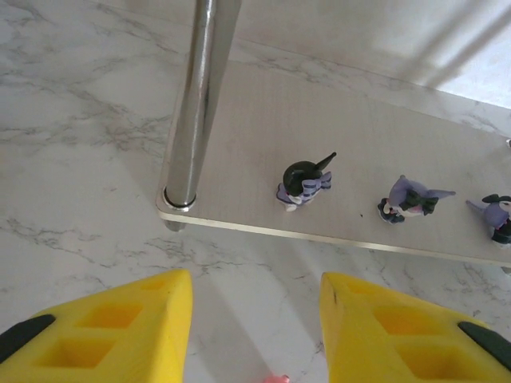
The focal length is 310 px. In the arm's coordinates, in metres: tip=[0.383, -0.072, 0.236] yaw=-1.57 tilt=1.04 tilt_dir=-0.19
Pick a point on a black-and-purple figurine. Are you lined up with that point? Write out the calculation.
Black-and-purple figurine: at (304, 179)
Going straight down, the gripper lands at: (182, 332)
Error right in the image ~ 0.073 m
Error up in the image ~ 0.112 m
Image right, in the arm's axes = (cos(yaw), sin(yaw)) = (cos(-1.57), sin(-1.57)) = (0.001, -1.000)
Image up, in the arm's axes = (-sin(yaw), cos(yaw)) = (1.000, 0.001)
Move = error right * image right + error up * image up = 0.073 * (0.001, -1.000) + 0.112 * (1.000, 0.001) = (0.112, -0.073) m
Goal = tip + move = (0.383, -0.072) + (0.112, -0.073) = (0.495, -0.145) m
Distance to move = sqrt(0.112**2 + (-0.073)**2) = 0.134 m
Lined up (within 0.02 m)? 0.134 >= 0.02, so no
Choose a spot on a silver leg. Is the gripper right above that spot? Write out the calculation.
Silver leg: at (215, 15)
Going straight down, the gripper lands at: (182, 332)
Error right in the image ~ -0.024 m, ignoring height (the point only appears right of the landing spot because of the viewpoint)
Error up in the image ~ 0.090 m
Image right, in the arm's axes = (cos(yaw), sin(yaw)) = (cos(-1.57), sin(-1.57)) = (0.001, -1.000)
Image up, in the arm's axes = (-sin(yaw), cos(yaw)) = (1.000, 0.001)
Move = error right * image right + error up * image up = -0.024 * (0.001, -1.000) + 0.090 * (1.000, 0.001) = (0.090, 0.024) m
Goal = tip + move = (0.383, -0.072) + (0.090, 0.024) = (0.473, -0.048) m
Distance to move = sqrt(0.090**2 + 0.024**2) = 0.093 m
Lined up (within 0.02 m)? 0.093 >= 0.02, so no
